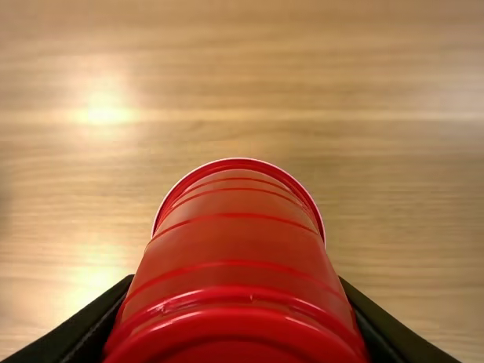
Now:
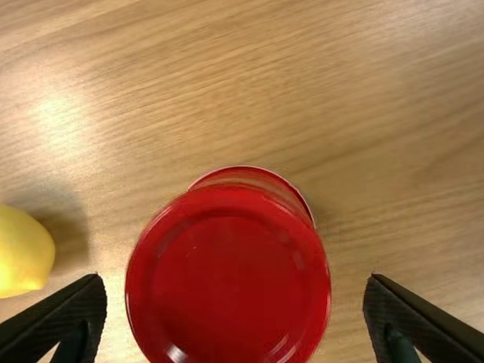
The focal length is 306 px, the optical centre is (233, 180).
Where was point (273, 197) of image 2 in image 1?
moved
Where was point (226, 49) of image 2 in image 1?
[414, 179]
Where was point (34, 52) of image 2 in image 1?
[269, 129]
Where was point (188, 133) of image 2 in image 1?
[370, 231]
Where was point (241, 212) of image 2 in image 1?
moved
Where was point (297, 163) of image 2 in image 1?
[444, 280]
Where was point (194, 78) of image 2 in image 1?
[385, 191]
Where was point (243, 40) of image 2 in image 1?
[428, 176]
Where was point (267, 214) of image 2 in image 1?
moved
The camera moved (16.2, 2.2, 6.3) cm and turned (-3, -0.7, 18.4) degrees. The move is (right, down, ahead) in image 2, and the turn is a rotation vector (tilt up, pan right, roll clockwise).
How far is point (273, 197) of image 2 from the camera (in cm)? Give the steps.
In image 1: it moved, so can't triangulate
Estimated depth: about 8.7 cm
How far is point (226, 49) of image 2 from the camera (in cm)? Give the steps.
In image 1: (414, 179)
Lens distortion: small
Without the rotation = (414, 179) rotated by (3, 0.7, -18.4) degrees = (408, 105)
Shift in x = 408 - 226 = 182 px
Pixels from centre = 408 - 233 = 175 px
Depth = (focal length * move right - pixels from centre * move ahead) / shift = (306 * 16.2 - 175 * 6.3) / 182 = (4957.2 - 1102.5) / 182 = 3854.7 / 182 = 21.2 cm
